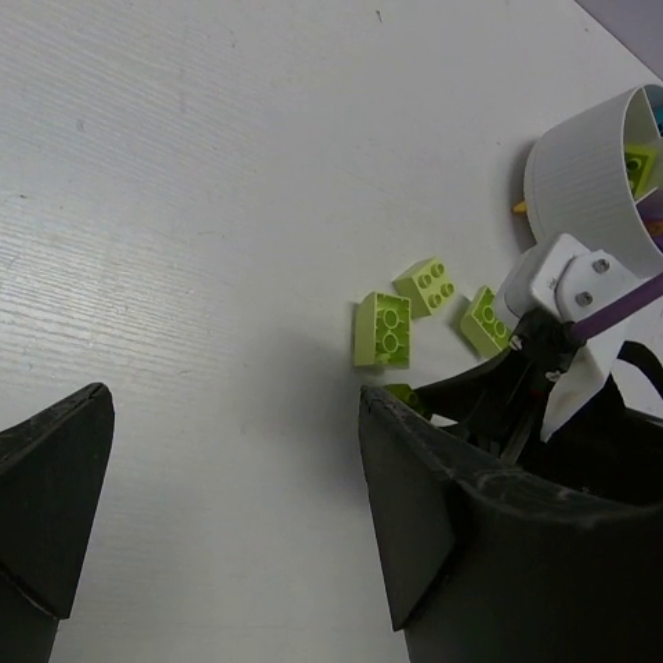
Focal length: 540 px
Operator: Work out how far left or right the lime green lego at <381, 344> is from the claw.
[A] right by 0.09 m
[B] left by 0.09 m
Robot: A
Operator: What forward advance puts the fingertips level with the lime green lego at <381, 344>?
[A] 0.37 m
[B] 0.61 m
[C] 0.14 m
[D] 0.22 m
Robot: C
